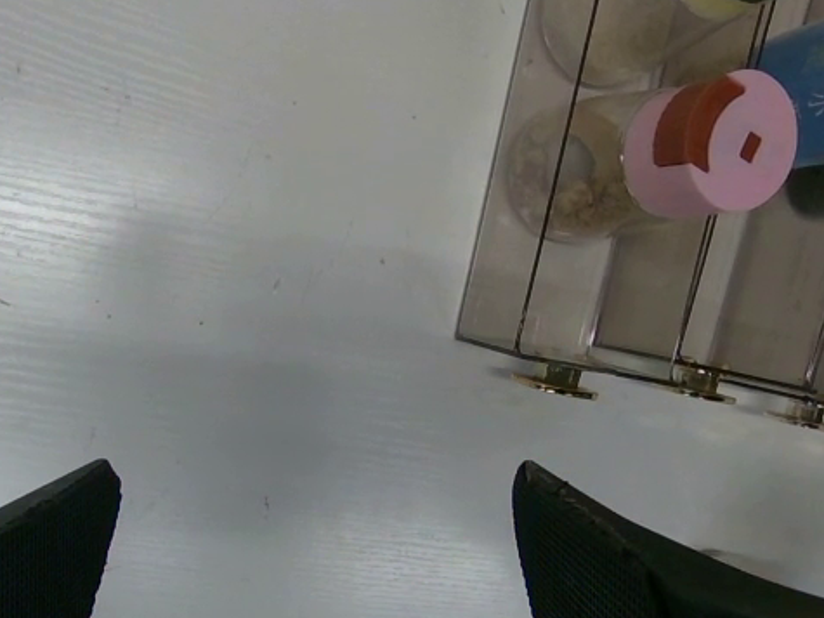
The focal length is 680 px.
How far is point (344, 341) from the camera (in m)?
0.319
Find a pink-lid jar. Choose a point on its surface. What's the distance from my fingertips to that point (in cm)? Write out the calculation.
Where the fingertips would meet: pixel (310, 470), depth ≈ 14.9 cm
Pink-lid jar: pixel (706, 148), depth ≈ 22.7 cm
Ahead = object depth - fingertip depth = 22.7 - 14.9 = 7.8 cm
Right of the fingertips ≈ 13.0 cm
Down from the fingertips ≈ -9.9 cm
Distance = √(ahead² + right² + down²) = √(7.8² + 13.0² + (-9.9)²) = 18.1 cm
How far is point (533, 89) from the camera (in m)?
0.320
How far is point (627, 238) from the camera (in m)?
0.348
